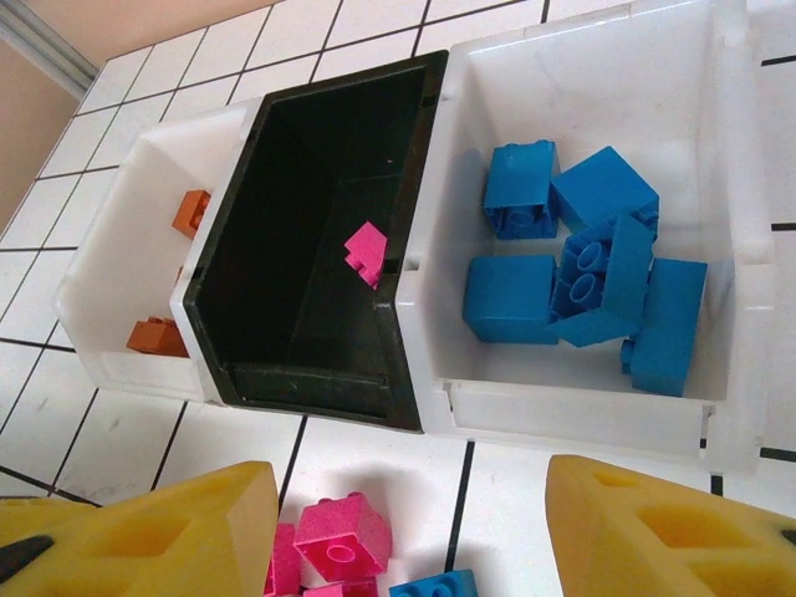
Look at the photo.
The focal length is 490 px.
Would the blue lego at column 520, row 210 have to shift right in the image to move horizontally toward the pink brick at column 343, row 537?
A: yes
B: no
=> B: no
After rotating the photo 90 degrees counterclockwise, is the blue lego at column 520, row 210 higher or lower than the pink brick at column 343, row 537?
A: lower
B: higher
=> B: higher
